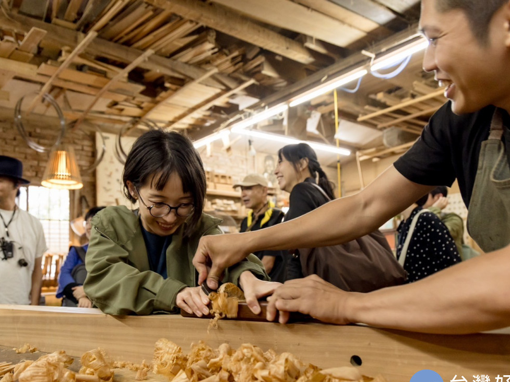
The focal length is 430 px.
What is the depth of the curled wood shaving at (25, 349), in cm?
144.9
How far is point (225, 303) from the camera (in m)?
1.13
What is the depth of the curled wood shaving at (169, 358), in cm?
108.1
